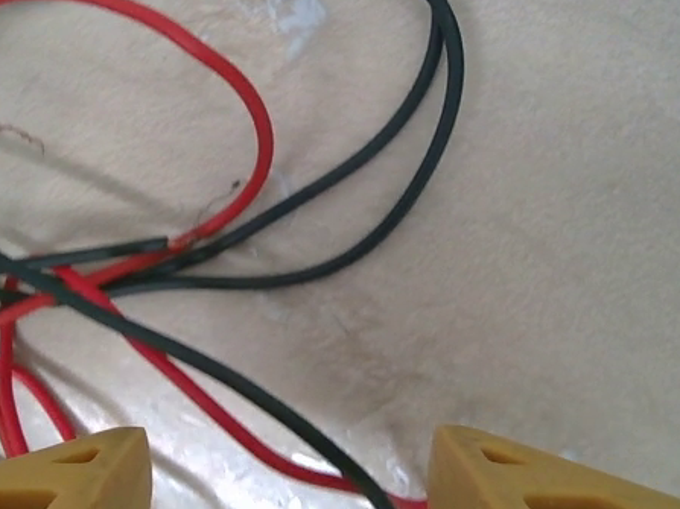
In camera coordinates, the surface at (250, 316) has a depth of 136 mm.
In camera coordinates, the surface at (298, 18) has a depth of 133 mm.
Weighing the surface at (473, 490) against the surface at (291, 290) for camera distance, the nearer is the surface at (473, 490).
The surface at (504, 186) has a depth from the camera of 130 mm.
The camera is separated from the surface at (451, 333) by 132 mm.
